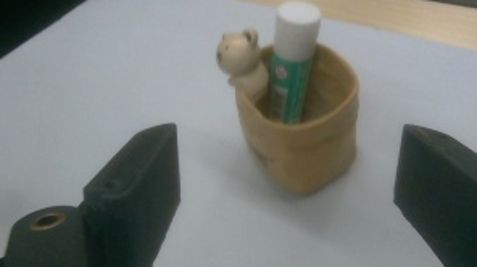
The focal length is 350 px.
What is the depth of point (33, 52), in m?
0.428
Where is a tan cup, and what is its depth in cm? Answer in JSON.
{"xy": [305, 151], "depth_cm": 20.1}
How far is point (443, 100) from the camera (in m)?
0.277
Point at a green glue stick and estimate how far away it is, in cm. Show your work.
Location: (297, 23)
Edge pixels: (271, 59), (311, 64)
Span in the image = sqrt((311 - 271)^2 + (64 - 59)^2) = 40 px
Physical span: about 2.4 cm
Depth = focal length * physical span / span in the image = 350 * 2.4 / 40 = 21.0 cm
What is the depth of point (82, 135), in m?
0.320
